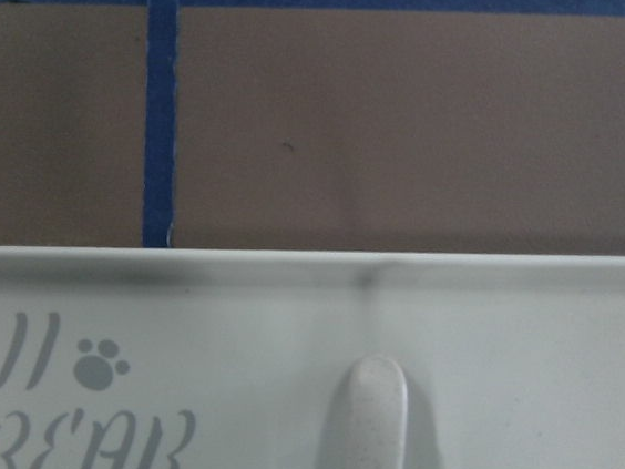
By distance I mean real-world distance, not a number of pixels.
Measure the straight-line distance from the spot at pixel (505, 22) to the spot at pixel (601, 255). 83 millimetres
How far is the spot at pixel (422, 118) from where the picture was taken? 168 millimetres
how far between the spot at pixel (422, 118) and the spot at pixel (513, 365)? 84 millimetres
